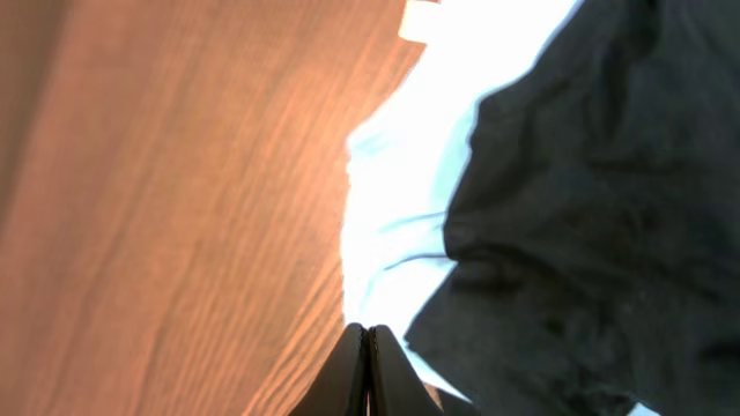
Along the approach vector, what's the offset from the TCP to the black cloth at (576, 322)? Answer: 0.117 metres
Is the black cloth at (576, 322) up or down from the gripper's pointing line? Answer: down
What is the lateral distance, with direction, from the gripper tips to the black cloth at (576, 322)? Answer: right 0.135 metres
